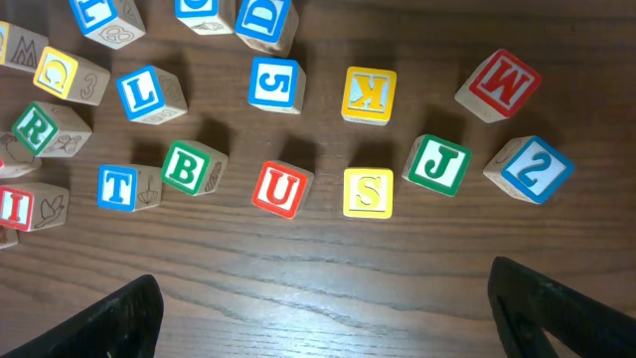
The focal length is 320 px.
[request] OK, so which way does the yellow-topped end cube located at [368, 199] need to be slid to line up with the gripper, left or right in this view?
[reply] left
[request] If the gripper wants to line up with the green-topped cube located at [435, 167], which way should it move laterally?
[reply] right
